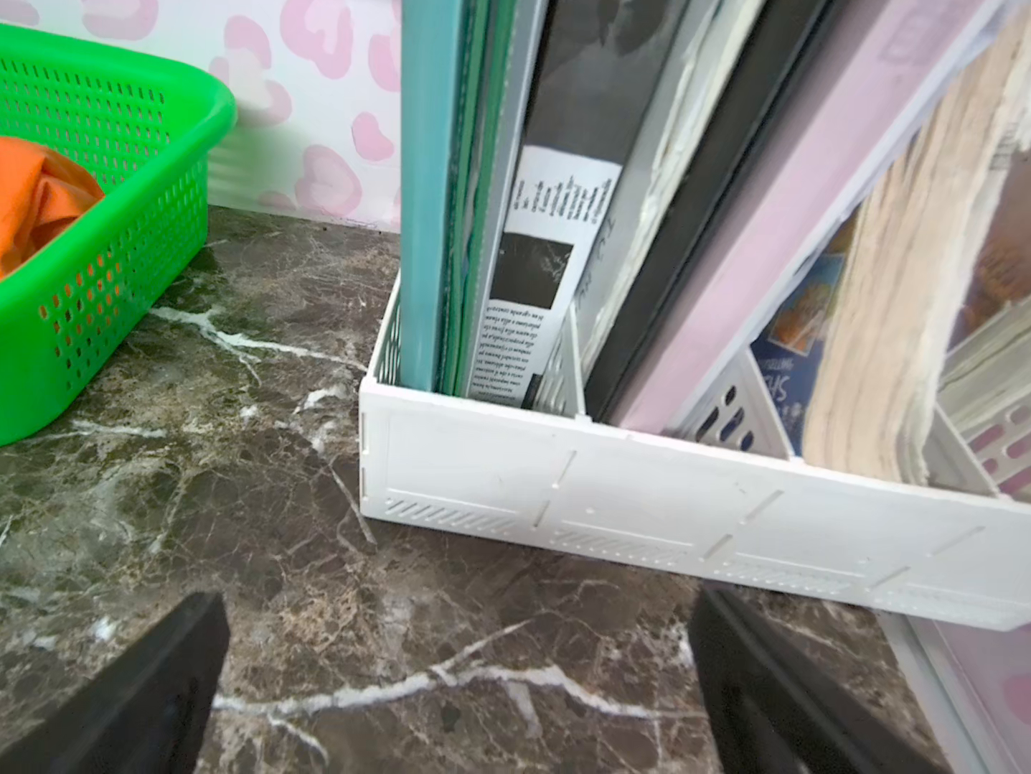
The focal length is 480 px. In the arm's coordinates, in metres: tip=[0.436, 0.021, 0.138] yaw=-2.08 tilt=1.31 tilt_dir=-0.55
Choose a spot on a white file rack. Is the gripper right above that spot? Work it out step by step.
White file rack: at (962, 553)
Going straight down, the gripper lands at: (412, 760)
Offset right in the image ≈ 0.219 m
Offset up in the image ≈ 0.058 m
Image right, in the arm's axes = (cos(yaw), sin(yaw)) = (cos(-2.08), sin(-2.08)) = (-0.487, -0.873)
Image up, in the arm's axes = (-sin(yaw), cos(yaw)) = (0.873, -0.487)
Move = offset right × image right + offset up × image up = 0.219 × (-0.487, -0.873) + 0.058 × (0.873, -0.487) = (-0.056, -0.219) m
New position = tip + move = (0.436, 0.021) + (-0.056, -0.219) = (0.380, -0.198) m
Distance to move = √((-0.056)² + (-0.219)²) = 0.226 m
Lined up (within 0.02 m)? 0.226 ≥ 0.02, so no
